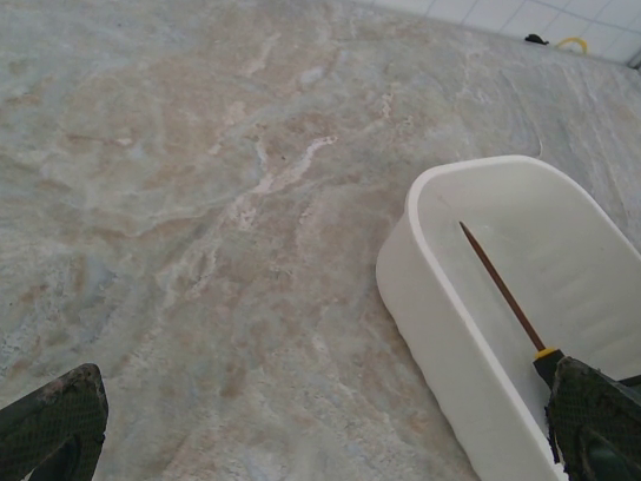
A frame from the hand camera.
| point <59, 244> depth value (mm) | 226 |
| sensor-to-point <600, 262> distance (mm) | 306 |
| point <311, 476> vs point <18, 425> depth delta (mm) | 141 |
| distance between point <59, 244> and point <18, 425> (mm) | 179 |
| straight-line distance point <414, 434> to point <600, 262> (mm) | 175 |
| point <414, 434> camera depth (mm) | 241 |
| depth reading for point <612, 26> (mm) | 681 |
